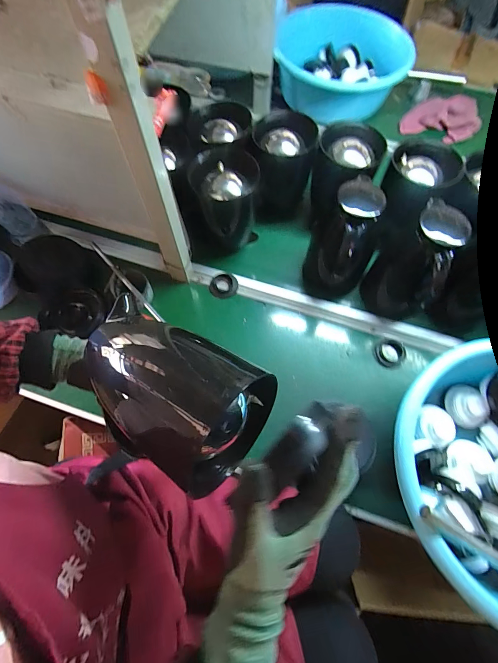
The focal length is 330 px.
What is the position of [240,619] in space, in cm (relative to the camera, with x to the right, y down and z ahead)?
(-0.6, 20.4, 22.9)

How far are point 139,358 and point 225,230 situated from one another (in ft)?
1.464

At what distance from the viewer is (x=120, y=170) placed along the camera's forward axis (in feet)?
1.653

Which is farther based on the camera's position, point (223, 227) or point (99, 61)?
point (223, 227)

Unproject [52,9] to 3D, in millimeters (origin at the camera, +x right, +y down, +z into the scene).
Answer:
(-321, -527, 531)

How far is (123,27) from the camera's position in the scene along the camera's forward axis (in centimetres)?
29.9

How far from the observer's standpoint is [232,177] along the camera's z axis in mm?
620

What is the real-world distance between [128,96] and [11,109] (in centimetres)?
24.0

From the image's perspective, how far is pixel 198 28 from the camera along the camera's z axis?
73.8 cm

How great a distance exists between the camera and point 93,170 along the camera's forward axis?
53.3 centimetres

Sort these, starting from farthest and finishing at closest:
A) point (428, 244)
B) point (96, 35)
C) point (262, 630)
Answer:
1. point (428, 244)
2. point (96, 35)
3. point (262, 630)

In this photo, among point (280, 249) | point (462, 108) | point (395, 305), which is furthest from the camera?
point (462, 108)

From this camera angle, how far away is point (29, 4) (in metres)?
0.540

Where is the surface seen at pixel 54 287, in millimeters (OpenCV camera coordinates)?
(-391, -88, 652)

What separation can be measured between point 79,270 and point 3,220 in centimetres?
15.5

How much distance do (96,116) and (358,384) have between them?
608 mm

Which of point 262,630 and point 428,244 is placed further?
point 428,244

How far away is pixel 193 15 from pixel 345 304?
0.700m

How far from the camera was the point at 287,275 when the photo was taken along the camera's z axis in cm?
73.4

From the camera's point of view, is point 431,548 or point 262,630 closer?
point 262,630

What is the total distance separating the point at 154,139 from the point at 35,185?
1.145 ft

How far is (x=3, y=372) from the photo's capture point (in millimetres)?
349

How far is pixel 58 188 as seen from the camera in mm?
614
